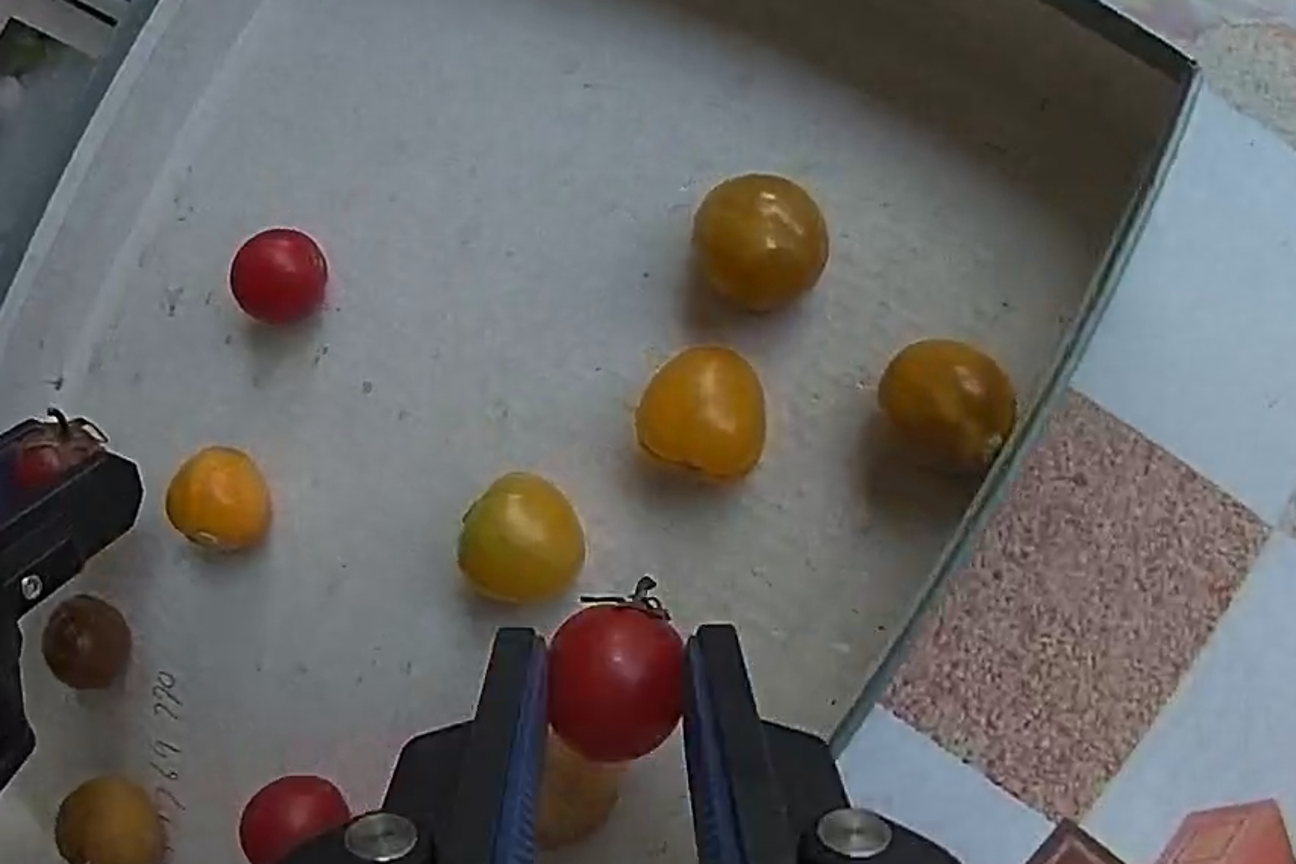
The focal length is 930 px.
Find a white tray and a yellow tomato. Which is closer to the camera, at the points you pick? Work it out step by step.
White tray: pixel (460, 35), depth ≈ 18.8 cm
Yellow tomato: pixel (704, 405), depth ≈ 14.4 cm
Depths: 14.4 < 18.8
Closer to the camera: yellow tomato
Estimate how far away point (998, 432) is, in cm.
13.1
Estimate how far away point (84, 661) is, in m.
0.187
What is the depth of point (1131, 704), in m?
0.135
